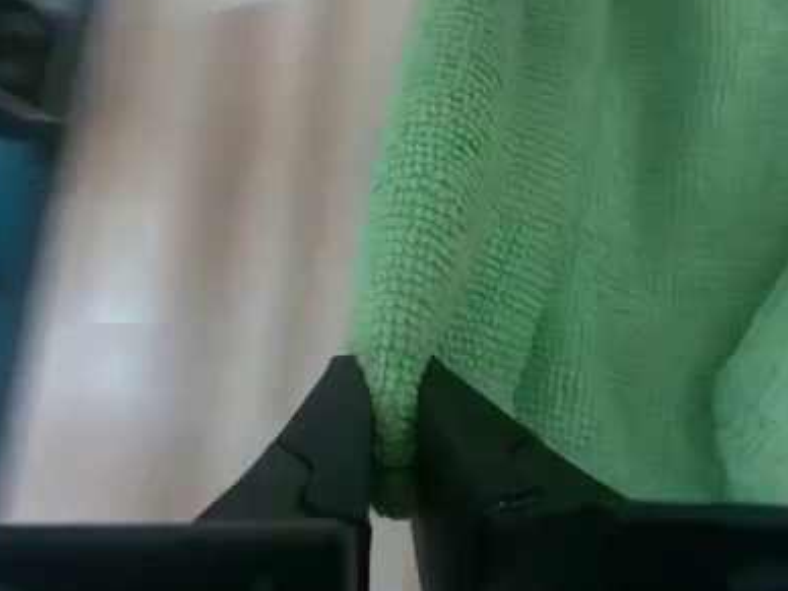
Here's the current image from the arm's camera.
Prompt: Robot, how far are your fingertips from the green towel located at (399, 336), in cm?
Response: 1.7cm.

